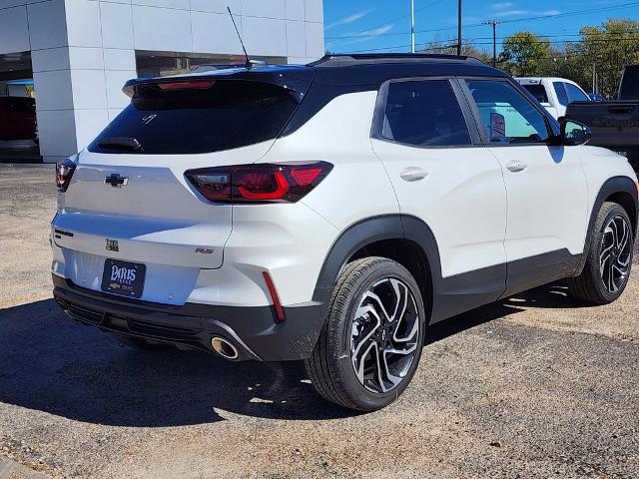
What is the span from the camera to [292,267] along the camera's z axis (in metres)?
3.47

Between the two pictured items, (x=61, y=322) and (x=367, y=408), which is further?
(x=61, y=322)

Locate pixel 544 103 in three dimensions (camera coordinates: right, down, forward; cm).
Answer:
(489, -296, 1652)

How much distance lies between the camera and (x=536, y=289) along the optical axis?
651 centimetres

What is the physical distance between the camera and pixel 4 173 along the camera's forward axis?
2072 centimetres

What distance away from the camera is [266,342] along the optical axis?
3.52 metres

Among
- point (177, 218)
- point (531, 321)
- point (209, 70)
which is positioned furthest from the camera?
point (531, 321)

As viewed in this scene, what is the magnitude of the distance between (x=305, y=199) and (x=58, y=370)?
7.57ft

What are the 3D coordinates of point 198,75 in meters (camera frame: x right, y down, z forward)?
(-0.65, -0.87, 4.05)

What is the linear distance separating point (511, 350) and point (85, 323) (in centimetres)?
265

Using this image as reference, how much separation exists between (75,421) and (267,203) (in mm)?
1650

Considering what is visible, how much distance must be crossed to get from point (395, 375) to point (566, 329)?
180cm

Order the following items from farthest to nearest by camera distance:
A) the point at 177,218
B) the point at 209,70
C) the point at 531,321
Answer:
the point at 531,321, the point at 209,70, the point at 177,218

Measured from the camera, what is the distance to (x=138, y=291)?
3.74 m

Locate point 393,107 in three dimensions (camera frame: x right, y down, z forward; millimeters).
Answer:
(408, -726, 4168)

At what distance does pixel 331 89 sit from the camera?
3.86m

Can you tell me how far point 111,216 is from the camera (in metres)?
3.90

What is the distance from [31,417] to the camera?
4.10 m

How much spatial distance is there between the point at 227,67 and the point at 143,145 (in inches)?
36.2

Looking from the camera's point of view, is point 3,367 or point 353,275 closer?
point 353,275

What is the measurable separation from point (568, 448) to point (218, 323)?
1.72 meters

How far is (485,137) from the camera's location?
470 cm

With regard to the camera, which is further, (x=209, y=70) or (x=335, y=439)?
(x=209, y=70)
